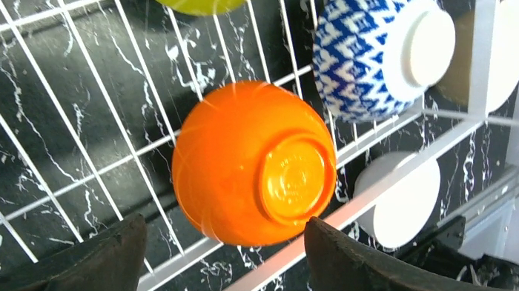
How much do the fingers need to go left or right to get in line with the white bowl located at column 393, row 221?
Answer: right by 19.5 centimetres
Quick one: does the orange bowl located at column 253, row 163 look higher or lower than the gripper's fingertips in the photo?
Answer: higher
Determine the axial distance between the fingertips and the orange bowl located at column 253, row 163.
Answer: roughly 4.0 centimetres
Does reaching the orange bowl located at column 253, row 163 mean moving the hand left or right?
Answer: right
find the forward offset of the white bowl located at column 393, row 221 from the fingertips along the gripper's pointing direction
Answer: roughly 12.1 centimetres
